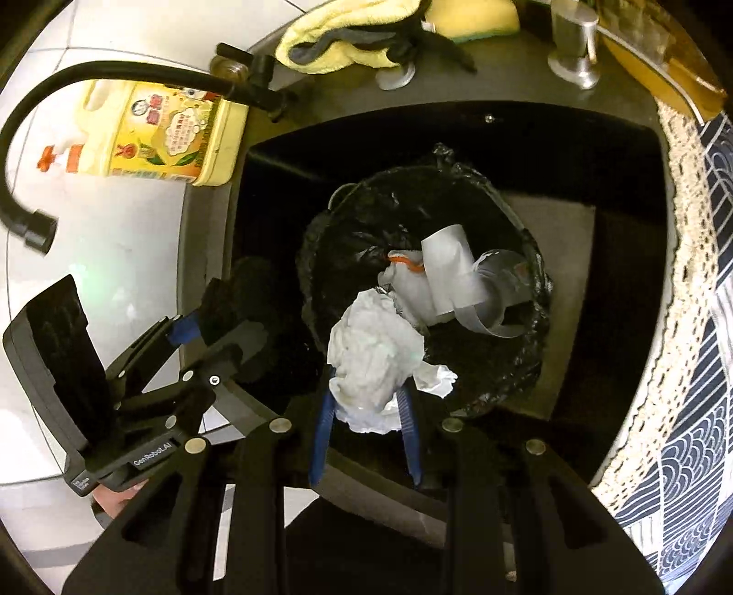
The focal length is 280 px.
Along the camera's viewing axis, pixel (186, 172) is 249 millimetres out.
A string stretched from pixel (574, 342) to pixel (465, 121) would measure 266 millimetres.
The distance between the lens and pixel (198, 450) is 64 millimetres.
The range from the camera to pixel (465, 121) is 170 millimetres.
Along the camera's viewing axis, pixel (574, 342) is 261 millimetres out.
